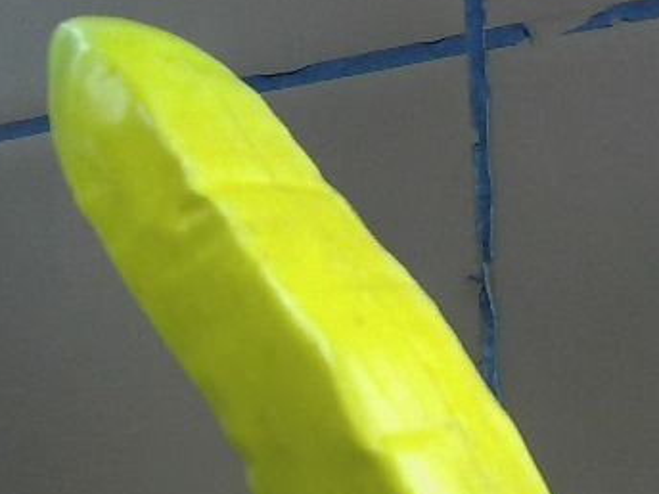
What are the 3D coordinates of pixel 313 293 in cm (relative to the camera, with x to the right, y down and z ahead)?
(-0.2, 0.7, 12.3)

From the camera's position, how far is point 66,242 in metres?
0.488

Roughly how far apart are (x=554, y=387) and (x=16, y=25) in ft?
1.219

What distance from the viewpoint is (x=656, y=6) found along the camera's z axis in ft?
1.234

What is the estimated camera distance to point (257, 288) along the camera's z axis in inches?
4.78

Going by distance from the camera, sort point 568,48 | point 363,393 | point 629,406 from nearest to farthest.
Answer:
point 363,393 < point 629,406 < point 568,48

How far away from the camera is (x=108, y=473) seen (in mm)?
448

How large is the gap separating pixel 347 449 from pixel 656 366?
0.265 m

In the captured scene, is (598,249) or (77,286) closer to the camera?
(598,249)

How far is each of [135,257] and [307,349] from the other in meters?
0.031

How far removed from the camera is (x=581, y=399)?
14.04 inches

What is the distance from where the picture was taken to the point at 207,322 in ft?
0.411

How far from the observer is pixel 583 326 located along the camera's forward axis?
1.189 ft

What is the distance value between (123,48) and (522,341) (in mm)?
271

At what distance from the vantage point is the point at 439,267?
0.395 metres

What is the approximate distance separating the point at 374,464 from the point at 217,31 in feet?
1.278

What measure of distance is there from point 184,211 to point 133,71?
0.023 metres

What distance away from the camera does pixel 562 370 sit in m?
0.362

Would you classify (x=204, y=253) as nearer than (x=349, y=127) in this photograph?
Yes

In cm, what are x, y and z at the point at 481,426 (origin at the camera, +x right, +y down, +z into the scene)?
(2.2, 2.6, 12.7)

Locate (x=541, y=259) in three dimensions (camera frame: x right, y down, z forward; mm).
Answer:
(91, 5, 376)

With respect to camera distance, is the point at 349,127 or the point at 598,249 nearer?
the point at 598,249

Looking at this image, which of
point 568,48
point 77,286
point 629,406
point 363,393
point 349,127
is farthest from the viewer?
point 77,286
